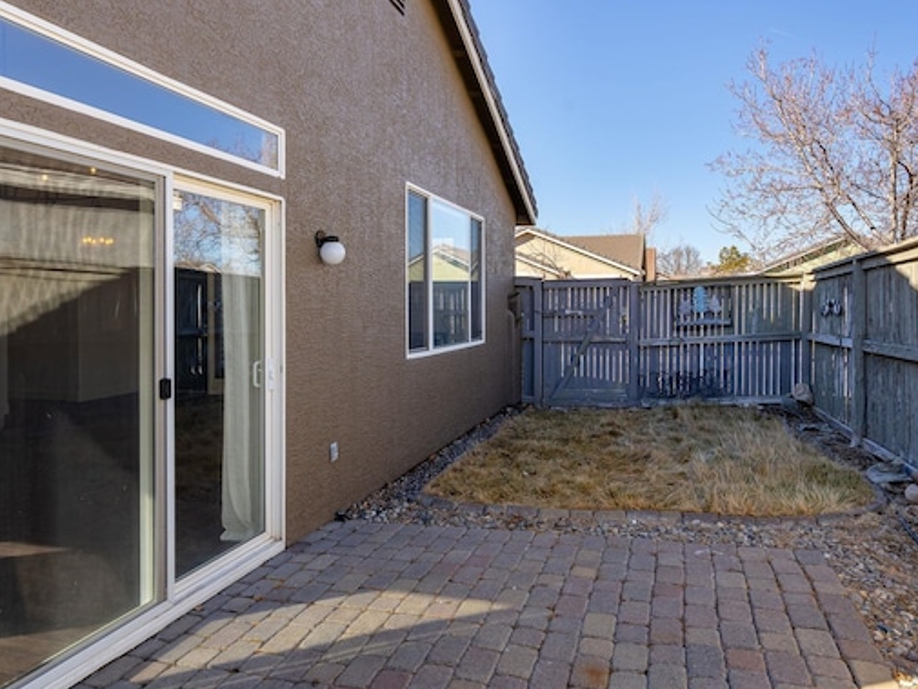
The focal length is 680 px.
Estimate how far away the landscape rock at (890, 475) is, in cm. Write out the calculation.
Edge pixels: (865, 475), (908, 473)
Real size ≈ 34.6 cm
Size in pixels = √((908 - 865)² + (475 - 473)²) = 43 px
Distance from the camera = focal length × real size / size in pixels = 680 × 34.6 / 43 = 547.2 cm
